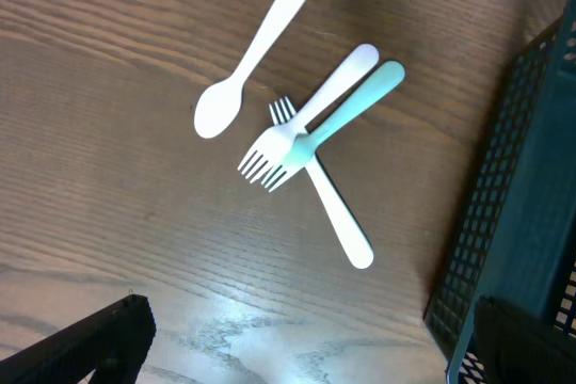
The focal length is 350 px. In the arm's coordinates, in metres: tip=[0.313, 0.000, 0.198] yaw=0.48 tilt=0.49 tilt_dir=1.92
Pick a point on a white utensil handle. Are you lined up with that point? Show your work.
White utensil handle: pixel (355, 244)
Spot straight below the gripper: (291, 237)
Error right in the image ≈ 0.057 m
Error up in the image ≈ -0.006 m
Image right, in the arm's axes = (cos(yaw), sin(yaw)) = (cos(0.48), sin(0.48)) = (0.887, 0.462)
Image up, in the arm's axes = (-sin(yaw), cos(yaw)) = (-0.462, 0.887)
Move = error right × image right + error up × image up = 0.057 × (0.887, 0.462) + (-0.006) × (-0.462, 0.887) = (0.053, 0.021) m
Goal = tip + move = (0.313, 0.000) + (0.053, 0.021) = (0.366, 0.021) m
Length of the move = √(0.053² + 0.021²) = 0.057 m
Lined up (within 0.02 m)? 0.057 ≥ 0.02, so no
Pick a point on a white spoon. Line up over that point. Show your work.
White spoon: pixel (218, 107)
Spot straight below the gripper: (291, 237)
Error right in the image ≈ -0.063 m
Error up in the image ≈ 0.111 m
Image right, in the arm's axes = (cos(yaw), sin(yaw)) = (cos(0.48), sin(0.48)) = (0.887, 0.462)
Image up, in the arm's axes = (-sin(yaw), cos(yaw)) = (-0.462, 0.887)
Move = error right × image right + error up × image up = -0.063 × (0.887, 0.462) + 0.111 × (-0.462, 0.887) = (-0.107, 0.069) m
Goal = tip + move = (0.313, 0.000) + (-0.107, 0.069) = (0.206, 0.069) m
Length of the move = √((-0.107)² + 0.069²) = 0.127 m
Already lined up (within 0.02 m)? 0.127 ≥ 0.02, so no
